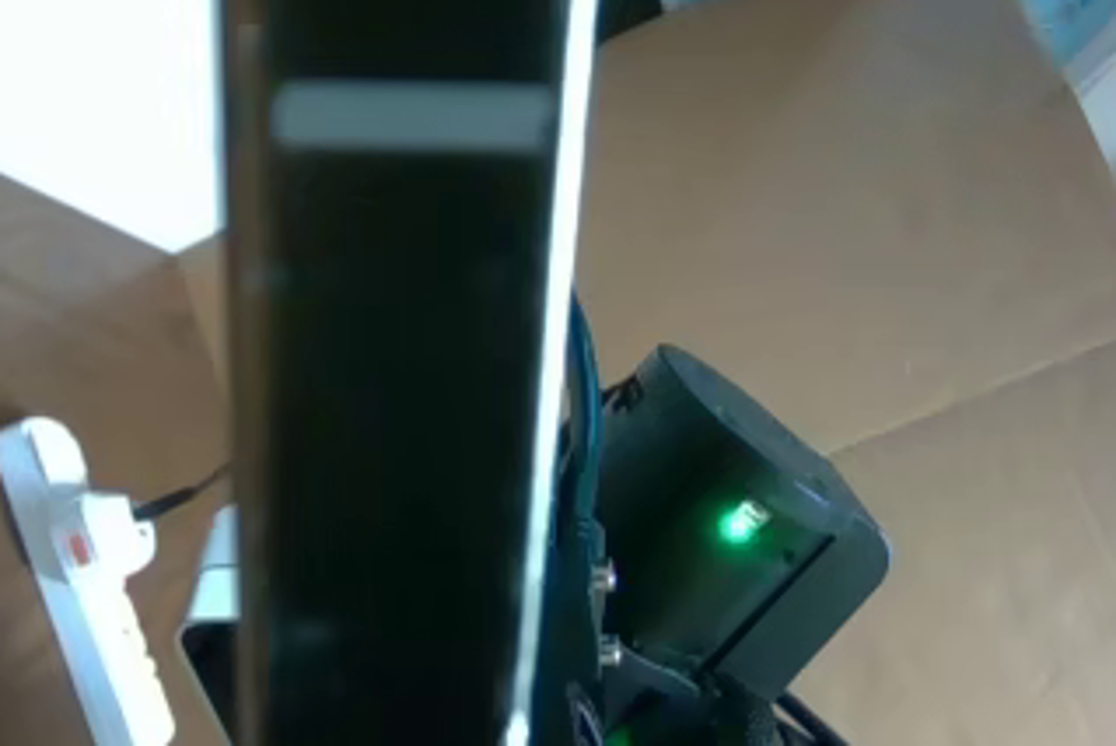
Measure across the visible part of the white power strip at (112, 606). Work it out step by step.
True span ≈ 20.6 cm
Endpoints: (43, 417), (164, 745)
Span in the image = √((164 − 43)² + (745 − 417)²) = 350 px
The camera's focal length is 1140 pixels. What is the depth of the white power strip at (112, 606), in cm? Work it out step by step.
Distance from the camera = focal length × true span ÷ span in the image = 1140 × 20.6 ÷ 350 = 67.1 cm
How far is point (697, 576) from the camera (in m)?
0.242
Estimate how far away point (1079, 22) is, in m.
2.550
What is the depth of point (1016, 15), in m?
0.901
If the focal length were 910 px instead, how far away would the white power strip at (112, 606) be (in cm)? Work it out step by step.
Distance from the camera = focal length × true span ÷ span in the image = 910 × 20.6 ÷ 350 = 53.6 cm
